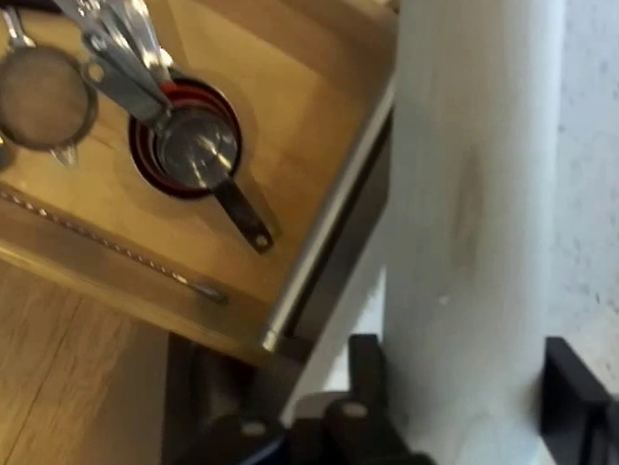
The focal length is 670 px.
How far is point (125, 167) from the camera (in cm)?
53.5
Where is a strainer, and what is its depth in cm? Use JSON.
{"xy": [41, 96], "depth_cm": 50.2}
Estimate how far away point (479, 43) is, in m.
0.138
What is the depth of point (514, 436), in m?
0.154
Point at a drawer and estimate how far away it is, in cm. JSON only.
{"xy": [309, 94], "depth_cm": 55.8}
